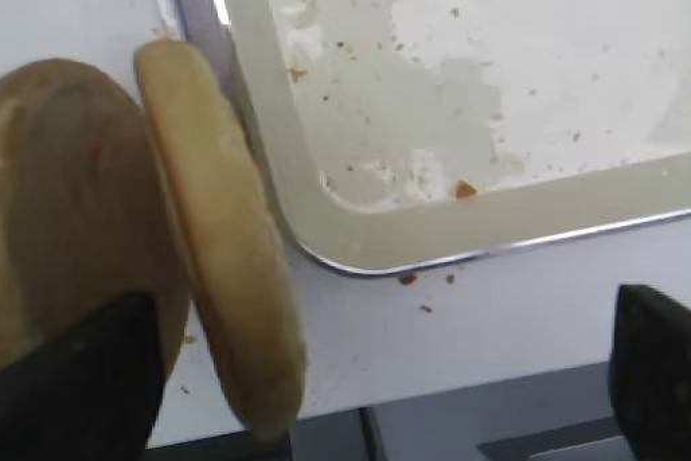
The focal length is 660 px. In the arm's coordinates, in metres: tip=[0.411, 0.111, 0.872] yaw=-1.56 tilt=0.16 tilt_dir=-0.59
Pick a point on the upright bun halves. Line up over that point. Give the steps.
Upright bun halves: pixel (227, 241)
Going straight down, the gripper lands at: (358, 202)
Gap right in the image ≈ -0.028 m
Gap up in the image ≈ 0.019 m (measured parallel to the ground, though from here the point appears below the landing spot)
Image right, in the arm's axes = (cos(yaw), sin(yaw)) = (cos(-1.56), sin(-1.56)) = (0.011, -1.000)
Image up, in the arm's axes = (-sin(yaw), cos(yaw)) = (1.000, 0.011)
Move = gap right × image right + gap up × image up = -0.028 × (0.011, -1.000) + 0.019 × (1.000, 0.011) = (0.019, 0.028) m
Goal = tip + move = (0.411, 0.111) + (0.019, 0.028) = (0.430, 0.139) m
Distance to move = √(0.019² + 0.028²) = 0.034 m
Lined up before moving (within 0.02 m)? 0.034 ≥ 0.02, so no
